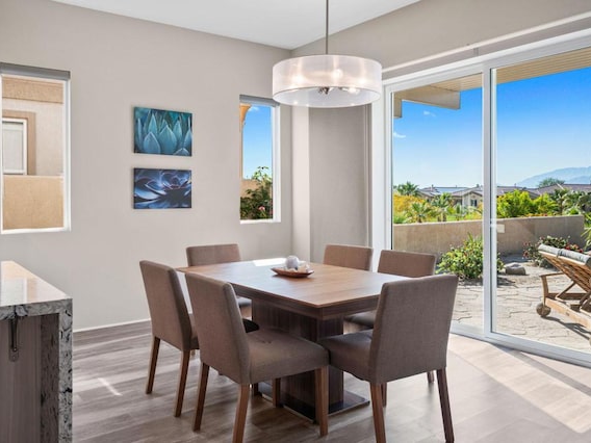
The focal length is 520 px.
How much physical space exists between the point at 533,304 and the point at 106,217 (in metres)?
3.71

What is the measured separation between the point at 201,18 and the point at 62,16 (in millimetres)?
1197

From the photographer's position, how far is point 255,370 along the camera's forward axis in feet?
7.72

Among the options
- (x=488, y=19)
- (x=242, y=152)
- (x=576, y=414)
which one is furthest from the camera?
(x=242, y=152)

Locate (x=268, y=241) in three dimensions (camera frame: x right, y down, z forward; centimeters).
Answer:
(-30, 23, 587)

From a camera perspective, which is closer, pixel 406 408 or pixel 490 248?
pixel 406 408

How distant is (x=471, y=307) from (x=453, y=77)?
2009mm

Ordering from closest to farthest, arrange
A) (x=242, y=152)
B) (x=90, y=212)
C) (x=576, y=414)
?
(x=576, y=414), (x=90, y=212), (x=242, y=152)

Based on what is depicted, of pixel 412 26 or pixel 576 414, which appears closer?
pixel 576 414

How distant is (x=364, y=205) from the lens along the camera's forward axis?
5204 mm

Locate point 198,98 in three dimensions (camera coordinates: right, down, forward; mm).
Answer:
(-983, -1247, 5258)

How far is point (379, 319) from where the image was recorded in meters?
2.29

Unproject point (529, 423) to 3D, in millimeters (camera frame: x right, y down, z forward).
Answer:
(1226, 1062, 2724)

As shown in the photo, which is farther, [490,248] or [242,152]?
[242,152]

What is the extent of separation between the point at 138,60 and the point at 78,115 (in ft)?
2.58

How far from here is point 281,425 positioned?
2723 mm

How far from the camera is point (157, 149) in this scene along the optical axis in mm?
5021

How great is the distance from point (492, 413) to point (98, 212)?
3.60m

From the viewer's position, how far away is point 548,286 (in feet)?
12.8

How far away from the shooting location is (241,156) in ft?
18.7

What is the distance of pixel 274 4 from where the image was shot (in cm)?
457

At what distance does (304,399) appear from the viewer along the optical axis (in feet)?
9.52

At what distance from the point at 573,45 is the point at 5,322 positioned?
153 inches
